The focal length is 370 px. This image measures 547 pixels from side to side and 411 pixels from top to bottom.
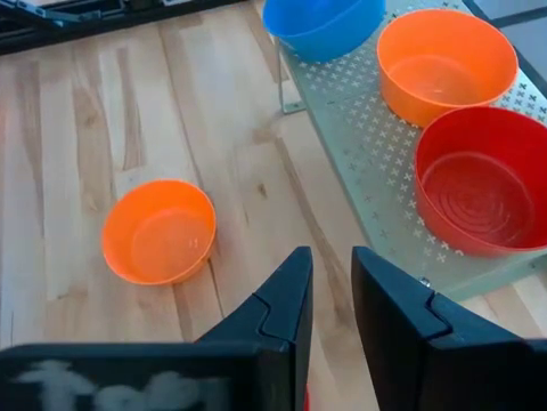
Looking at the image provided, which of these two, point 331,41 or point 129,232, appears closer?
point 331,41

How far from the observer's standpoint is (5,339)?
0.405m

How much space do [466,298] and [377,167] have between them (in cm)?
19.3

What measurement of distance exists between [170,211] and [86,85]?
0.272 meters

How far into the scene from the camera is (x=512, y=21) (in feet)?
6.170

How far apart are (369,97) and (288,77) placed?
0.237 m

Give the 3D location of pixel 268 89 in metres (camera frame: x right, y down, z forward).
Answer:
(-0.006, -0.170, 0.546)

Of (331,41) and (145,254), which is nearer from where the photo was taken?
(331,41)

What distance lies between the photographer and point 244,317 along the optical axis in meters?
0.066

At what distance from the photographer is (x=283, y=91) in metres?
0.539

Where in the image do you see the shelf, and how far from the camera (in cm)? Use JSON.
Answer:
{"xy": [352, 160], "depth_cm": 31.6}

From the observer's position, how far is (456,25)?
1.095ft

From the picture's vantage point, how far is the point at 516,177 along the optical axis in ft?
0.944

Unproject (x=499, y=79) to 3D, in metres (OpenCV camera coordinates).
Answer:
(0.200, -0.111, 0.309)

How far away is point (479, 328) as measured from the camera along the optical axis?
0.194 ft

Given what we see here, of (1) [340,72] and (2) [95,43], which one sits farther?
(2) [95,43]

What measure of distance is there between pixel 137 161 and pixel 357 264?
1.501ft

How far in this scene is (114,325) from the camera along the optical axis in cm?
40.3
